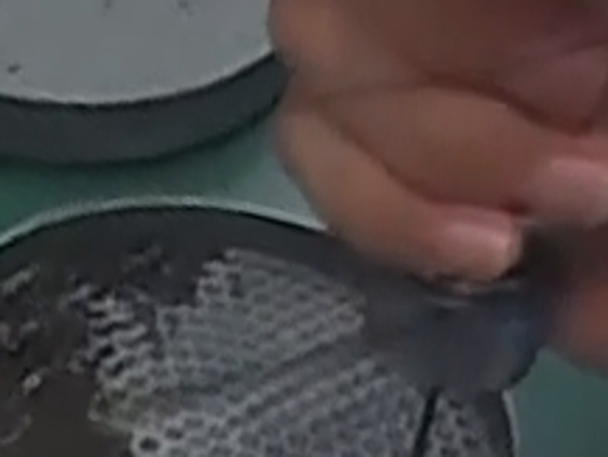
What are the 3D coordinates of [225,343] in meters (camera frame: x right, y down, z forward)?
(-0.016, 0.023, 0.359)

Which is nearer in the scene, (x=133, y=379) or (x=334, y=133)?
(x=334, y=133)

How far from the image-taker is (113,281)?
1.196ft

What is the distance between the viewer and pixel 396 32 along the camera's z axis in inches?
9.10

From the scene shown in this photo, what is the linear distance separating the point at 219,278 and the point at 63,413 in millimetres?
53

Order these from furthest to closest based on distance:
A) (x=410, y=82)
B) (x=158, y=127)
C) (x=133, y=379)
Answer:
(x=158, y=127), (x=133, y=379), (x=410, y=82)

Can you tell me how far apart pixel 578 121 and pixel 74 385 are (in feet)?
0.460

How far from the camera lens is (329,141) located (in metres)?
0.248

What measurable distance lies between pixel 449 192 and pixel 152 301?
135 mm

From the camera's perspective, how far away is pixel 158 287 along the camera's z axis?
0.368 meters

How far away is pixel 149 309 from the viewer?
363 millimetres

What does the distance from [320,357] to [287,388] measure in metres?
0.011

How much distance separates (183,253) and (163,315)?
17 millimetres

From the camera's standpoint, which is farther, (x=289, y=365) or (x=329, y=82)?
(x=289, y=365)

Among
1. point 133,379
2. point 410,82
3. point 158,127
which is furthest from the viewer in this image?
point 158,127

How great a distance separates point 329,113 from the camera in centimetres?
24.6

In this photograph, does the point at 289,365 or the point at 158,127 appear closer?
the point at 289,365

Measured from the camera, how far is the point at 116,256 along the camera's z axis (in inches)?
14.44

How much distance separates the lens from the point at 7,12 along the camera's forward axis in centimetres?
44.5

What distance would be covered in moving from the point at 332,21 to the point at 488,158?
2.8cm

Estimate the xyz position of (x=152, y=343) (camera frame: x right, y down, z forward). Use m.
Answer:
(-0.030, 0.023, 0.355)

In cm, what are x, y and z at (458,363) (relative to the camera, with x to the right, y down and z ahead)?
(2.3, 2.0, 27.0)

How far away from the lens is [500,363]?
27.0 centimetres
